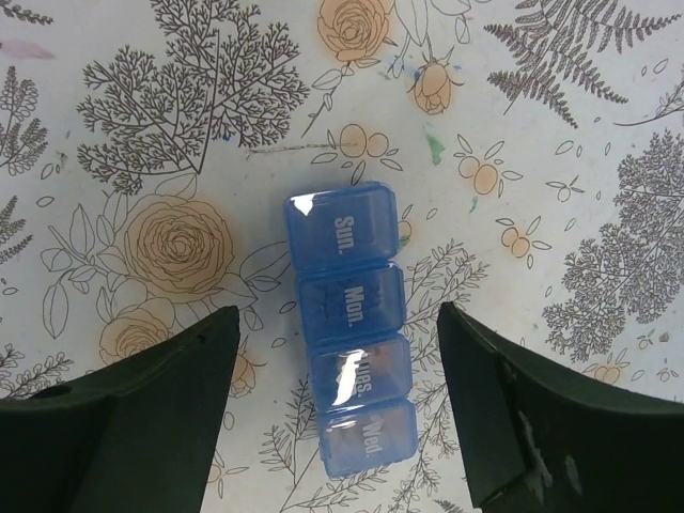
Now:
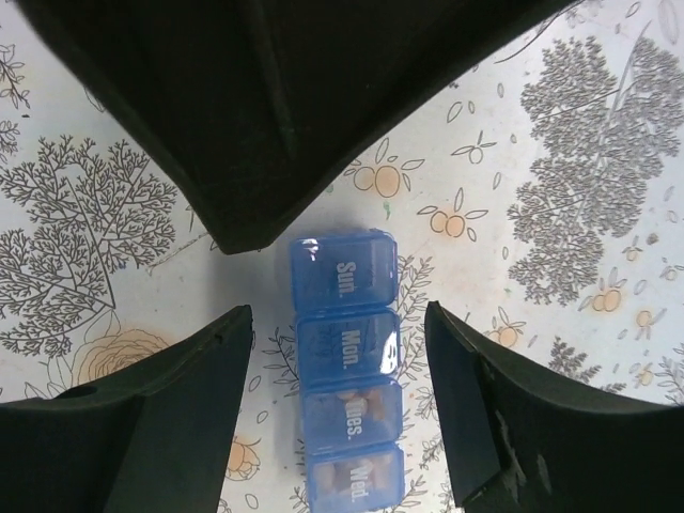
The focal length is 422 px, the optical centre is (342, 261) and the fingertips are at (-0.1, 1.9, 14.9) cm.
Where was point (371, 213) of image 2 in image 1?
[459, 200]
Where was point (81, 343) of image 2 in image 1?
[151, 192]
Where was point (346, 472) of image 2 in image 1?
[359, 429]
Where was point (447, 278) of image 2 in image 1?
[493, 290]
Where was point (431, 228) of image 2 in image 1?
[501, 239]
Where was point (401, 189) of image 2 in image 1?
[493, 192]
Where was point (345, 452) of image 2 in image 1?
[356, 409]
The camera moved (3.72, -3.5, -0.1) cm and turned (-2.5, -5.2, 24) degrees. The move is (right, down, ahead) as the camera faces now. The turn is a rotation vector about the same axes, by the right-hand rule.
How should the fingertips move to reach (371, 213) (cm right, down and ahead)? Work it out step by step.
In image 1: (459, 200)
Lens distortion: small
With the camera's turn undone = (459, 200) rotated by (2.5, 5.2, -24) degrees = (461, 128)
Shift in x = 461 - 371 = 90 px
Pixels from centre = 461 - 342 = 119 px
Depth = (focal length · move right - pixels from centre · move ahead) / shift = (422 · 3.72 - 119 · (-0.1)) / 90 = (1569.84 - (-11.9)) / 90 = 1581.74 / 90 = 17.6 cm
Right of the camera = (x - centre x) · depth / focal length = (371 - 342) · 17.6 / 422 = 1.2 cm
Down from the camera = (y - centre y) · depth / focal length = (213 - 261) · 17.6 / 422 = -2.0 cm
From the fingertips = (right, down, depth) - fingertips = (1.2, -2.0, 17.6) - (-0.1, 1.9, 14.9) = (1.3, -3.9, 2.7) cm
If I closed now, would that point be between the fingertips? no
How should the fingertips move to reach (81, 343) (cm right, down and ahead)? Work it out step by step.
In image 1: (151, 192)
Lens distortion: small
With the camera's turn undone = (151, 192) rotated by (2.5, 5.2, -24) degrees = (179, 250)
Shift in x = 179 - 81 = 98 px
Pixels from centre = 179 - 342 = -163 px
Depth = (focal length · move right - pixels from centre · move ahead) / shift = (422 · 3.72 - (-163) · (-0.1)) / 98 = (1569.84 - 16.3) / 98 = 1553.54 / 98 = 15.9 cm
Right of the camera = (x - centre x) · depth / focal length = (81 - 342) · 15.9 / 422 = -9.8 cm
Down from the camera = (y - centre y) · depth / focal length = (343 - 261) · 15.9 / 422 = 3.1 cm
From the fingertips = (right, down, depth) - fingertips = (-9.8, 3.1, 15.9) - (-0.1, 1.9, 14.9) = (-9.7, 1.2, 1.0) cm
If I closed now, would that point be between the fingertips? no
